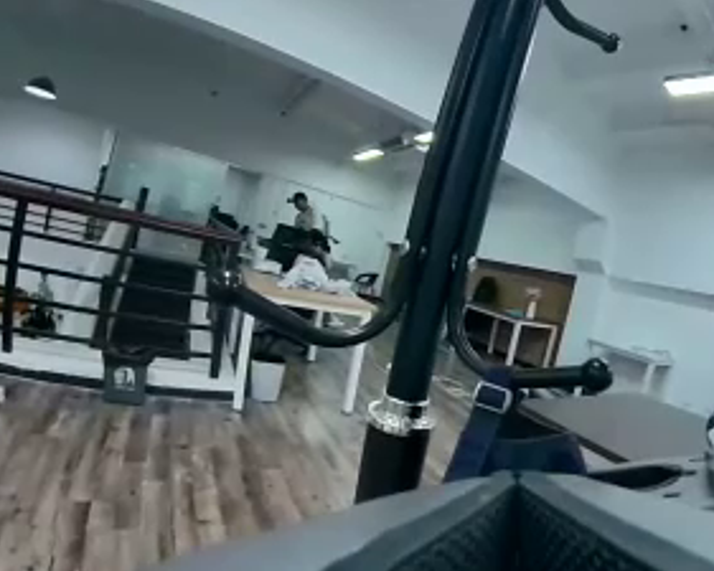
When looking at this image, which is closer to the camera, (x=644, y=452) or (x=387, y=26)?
(x=644, y=452)

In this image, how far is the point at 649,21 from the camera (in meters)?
1.943

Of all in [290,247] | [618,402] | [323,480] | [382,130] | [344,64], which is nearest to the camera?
[618,402]

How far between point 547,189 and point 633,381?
208.7 centimetres

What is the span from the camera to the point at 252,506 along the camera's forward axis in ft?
4.905

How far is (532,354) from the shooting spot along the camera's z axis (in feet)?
13.080

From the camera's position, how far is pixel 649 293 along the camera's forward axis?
9.747 feet

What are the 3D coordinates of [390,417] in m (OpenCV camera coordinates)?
(0.021, 0.097, 0.280)

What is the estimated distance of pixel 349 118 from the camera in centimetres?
513.5

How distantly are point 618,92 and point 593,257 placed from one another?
1.738m

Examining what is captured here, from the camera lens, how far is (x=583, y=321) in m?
3.526

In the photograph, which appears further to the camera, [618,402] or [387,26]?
[387,26]

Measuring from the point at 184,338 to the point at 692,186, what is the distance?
4.482 metres

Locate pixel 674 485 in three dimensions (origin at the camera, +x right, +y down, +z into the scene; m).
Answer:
(0.158, 0.113, 0.142)

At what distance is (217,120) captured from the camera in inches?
190.48

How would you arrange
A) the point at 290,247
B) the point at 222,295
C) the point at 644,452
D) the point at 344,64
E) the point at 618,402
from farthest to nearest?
1. the point at 290,247
2. the point at 344,64
3. the point at 618,402
4. the point at 644,452
5. the point at 222,295

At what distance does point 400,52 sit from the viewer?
2.504m

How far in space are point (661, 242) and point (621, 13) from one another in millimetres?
2164

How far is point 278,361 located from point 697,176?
156.38 inches

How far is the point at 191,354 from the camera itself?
8.523ft

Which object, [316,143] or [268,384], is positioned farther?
[316,143]

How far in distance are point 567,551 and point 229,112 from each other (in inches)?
218.51

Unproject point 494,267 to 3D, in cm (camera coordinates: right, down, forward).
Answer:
(169.0, -22.7, 460.6)
